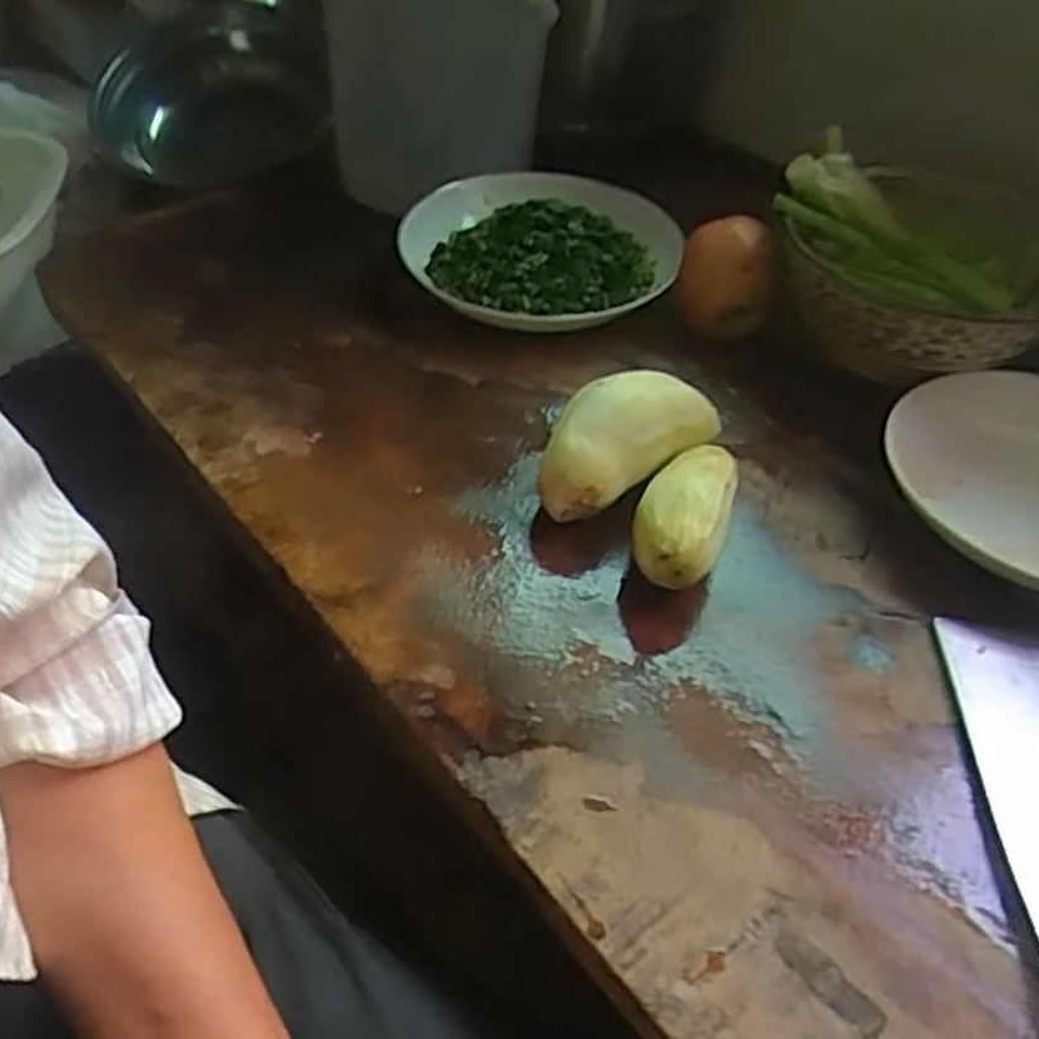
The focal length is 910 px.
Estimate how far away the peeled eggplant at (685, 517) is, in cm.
47.7
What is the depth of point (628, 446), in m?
0.48
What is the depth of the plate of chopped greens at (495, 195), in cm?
66.4
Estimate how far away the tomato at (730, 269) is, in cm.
61.7
